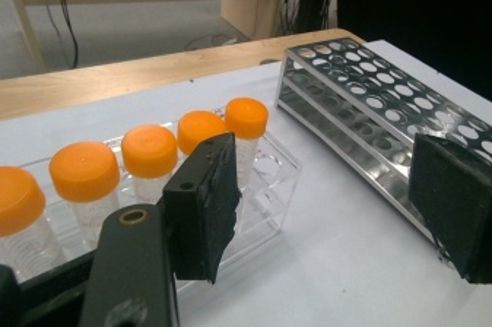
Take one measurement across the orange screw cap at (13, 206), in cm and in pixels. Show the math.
Real size ~ 2.1 cm
Endpoints: (13, 167), (13, 232)
Size in pixels = 232 - 167 = 65 px
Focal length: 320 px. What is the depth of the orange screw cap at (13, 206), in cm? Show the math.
Depth = focal length * real size / size in pixels = 320 * 2.1 / 65 = 10.3 cm
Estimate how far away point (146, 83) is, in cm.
38.9
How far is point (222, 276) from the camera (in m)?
0.213
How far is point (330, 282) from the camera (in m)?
0.225
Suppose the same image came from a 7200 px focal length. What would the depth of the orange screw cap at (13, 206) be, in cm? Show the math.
Depth = focal length * real size / size in pixels = 7200 * 2.1 / 65 = 232.6 cm
